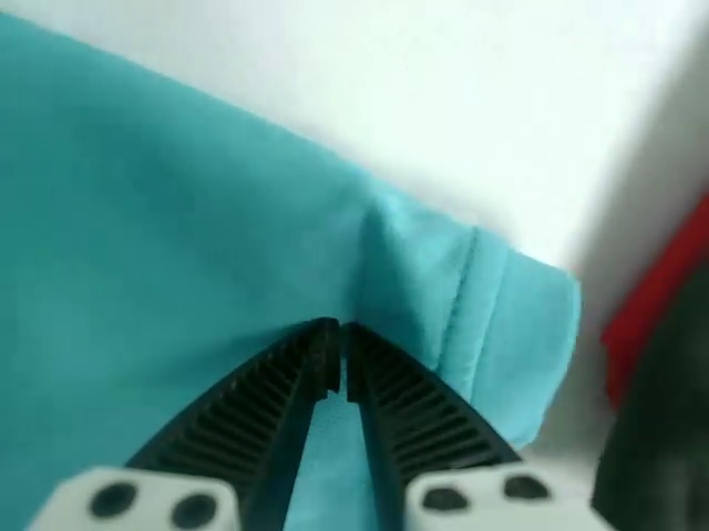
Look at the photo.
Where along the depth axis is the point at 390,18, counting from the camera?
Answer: 12.5 centimetres.
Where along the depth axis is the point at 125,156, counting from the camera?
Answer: 12.1 centimetres.
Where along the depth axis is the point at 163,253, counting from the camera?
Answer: 12.7 centimetres.
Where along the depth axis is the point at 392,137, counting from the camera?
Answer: 12.8 centimetres.
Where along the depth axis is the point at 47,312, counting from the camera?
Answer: 12.5 centimetres.
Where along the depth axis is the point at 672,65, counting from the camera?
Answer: 13.1 centimetres.
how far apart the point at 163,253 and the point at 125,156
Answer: 2.5 centimetres.
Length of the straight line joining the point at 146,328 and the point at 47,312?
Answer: 2.4 centimetres.
